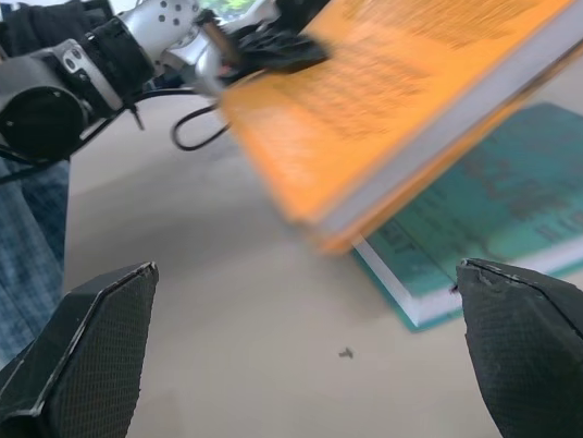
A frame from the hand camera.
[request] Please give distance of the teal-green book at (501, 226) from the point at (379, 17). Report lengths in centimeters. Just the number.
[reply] 15.1
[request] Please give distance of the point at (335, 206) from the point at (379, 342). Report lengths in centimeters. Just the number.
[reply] 10.0
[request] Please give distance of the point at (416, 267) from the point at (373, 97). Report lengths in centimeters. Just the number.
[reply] 10.3
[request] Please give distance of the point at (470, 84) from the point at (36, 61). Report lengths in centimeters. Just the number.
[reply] 33.4
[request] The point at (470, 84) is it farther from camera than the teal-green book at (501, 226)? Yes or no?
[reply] no
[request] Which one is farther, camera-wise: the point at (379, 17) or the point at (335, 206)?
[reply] point at (379, 17)
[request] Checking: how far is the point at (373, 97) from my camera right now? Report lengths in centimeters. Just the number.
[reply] 22.4
